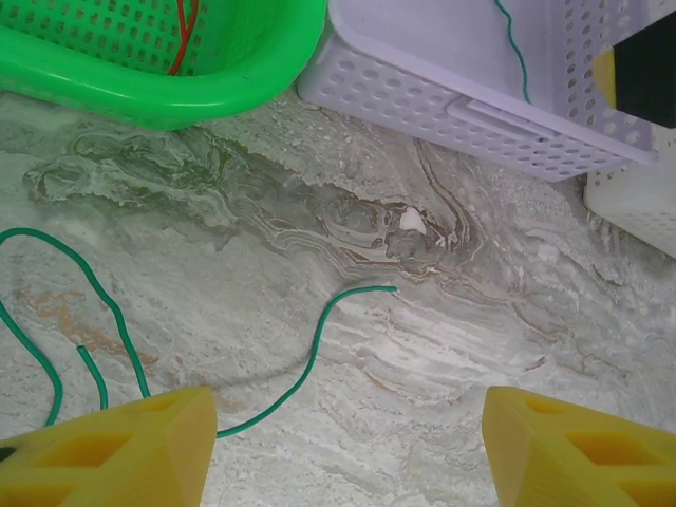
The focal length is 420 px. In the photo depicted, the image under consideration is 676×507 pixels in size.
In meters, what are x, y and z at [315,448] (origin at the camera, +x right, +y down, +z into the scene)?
(-0.016, 0.112, 0.238)

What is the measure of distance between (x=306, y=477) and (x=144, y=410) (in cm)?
18.5

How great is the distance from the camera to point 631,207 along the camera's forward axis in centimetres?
32.7

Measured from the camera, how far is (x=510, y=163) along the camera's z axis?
328 mm

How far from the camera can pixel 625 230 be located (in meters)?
0.38

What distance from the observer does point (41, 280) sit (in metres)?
0.20

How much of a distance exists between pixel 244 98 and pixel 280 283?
11.9cm

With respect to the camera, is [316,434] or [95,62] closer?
[95,62]

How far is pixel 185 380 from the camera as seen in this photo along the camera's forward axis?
0.713 ft

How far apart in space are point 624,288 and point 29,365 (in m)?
0.45

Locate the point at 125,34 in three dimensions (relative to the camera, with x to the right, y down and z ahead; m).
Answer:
(-0.122, -0.123, 0.229)

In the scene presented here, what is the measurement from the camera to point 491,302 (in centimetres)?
31.0

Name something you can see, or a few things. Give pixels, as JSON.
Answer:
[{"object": "green cable", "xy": [317, 342]}]

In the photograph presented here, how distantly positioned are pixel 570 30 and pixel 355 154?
0.25 meters

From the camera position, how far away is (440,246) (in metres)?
0.30

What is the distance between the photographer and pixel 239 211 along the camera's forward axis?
0.804 ft

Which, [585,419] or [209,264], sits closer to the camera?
[585,419]

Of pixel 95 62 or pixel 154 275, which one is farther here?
pixel 154 275
